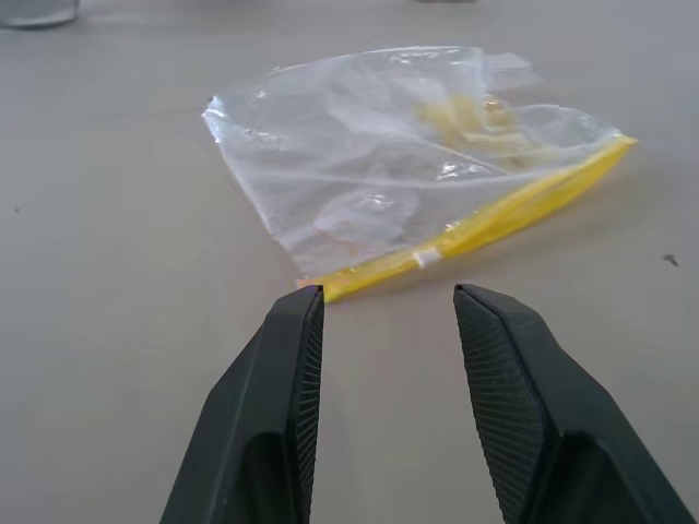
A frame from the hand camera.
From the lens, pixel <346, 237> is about 0.230 m away.
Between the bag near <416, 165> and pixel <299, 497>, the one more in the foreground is pixel <299, 497>.
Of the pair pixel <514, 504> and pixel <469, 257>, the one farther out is pixel <469, 257>.
